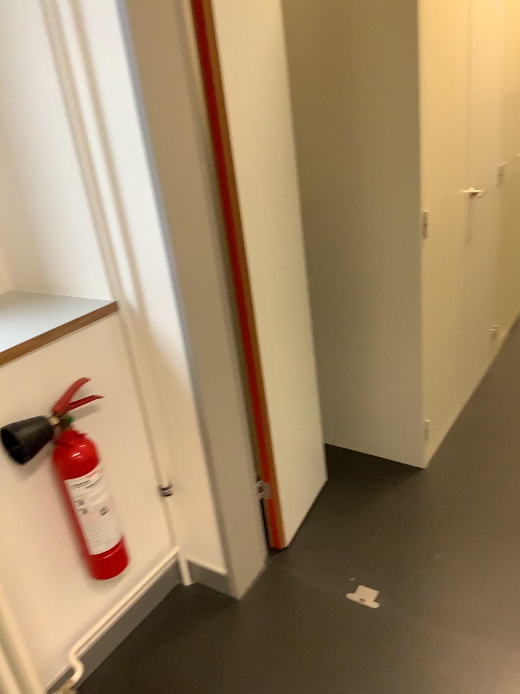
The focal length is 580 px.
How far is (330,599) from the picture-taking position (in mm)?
1722

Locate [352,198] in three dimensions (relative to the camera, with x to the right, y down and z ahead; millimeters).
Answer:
(322, -487, 1982)

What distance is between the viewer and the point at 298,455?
2021 mm

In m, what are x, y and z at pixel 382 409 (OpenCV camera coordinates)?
(0.48, 0.27, 2.26)

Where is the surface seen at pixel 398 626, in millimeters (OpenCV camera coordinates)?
(389, 800, 1606)

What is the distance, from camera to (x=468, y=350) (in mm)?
2680

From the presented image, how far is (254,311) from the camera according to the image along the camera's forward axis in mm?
1653

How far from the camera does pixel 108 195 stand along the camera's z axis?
1.41 metres

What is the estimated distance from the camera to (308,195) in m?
2.08

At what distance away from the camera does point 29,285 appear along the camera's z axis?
1728mm

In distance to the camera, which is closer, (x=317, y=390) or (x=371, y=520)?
(x=371, y=520)

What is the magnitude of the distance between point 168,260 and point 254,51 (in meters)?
0.63

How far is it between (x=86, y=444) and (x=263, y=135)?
0.96m

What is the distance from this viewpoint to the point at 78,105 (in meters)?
1.35

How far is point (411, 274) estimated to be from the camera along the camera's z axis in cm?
198

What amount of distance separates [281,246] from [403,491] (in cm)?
104

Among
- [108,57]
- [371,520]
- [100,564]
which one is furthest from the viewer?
[371,520]

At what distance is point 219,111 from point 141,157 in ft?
0.85

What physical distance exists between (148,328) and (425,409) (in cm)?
121

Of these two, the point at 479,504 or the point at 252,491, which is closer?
the point at 252,491

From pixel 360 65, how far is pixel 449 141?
18.2 inches

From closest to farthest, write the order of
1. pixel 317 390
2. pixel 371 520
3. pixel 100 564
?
pixel 100 564 → pixel 371 520 → pixel 317 390

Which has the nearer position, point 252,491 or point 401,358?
point 252,491
